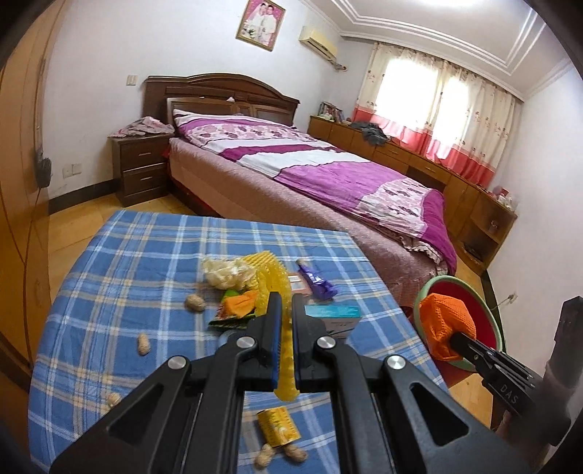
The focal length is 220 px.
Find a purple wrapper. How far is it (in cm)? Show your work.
Position in the image: (317, 284)
Opposite edges: (298, 271), (332, 298)
Size in the image = sqrt((332 - 298)^2 + (298 - 271)^2) = 43 px
Real size: about 7.1 cm
Distance from the camera = focal length * real size / size in the image = 220 * 7.1 / 43 = 36.3 cm
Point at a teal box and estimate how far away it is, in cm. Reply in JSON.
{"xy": [333, 315], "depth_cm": 25.7}
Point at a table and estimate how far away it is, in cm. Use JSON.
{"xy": [120, 263], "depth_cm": 28.8}
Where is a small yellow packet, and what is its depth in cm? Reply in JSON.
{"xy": [279, 427], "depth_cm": 15.5}
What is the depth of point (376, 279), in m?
0.43
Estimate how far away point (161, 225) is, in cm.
39.7
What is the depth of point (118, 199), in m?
1.39
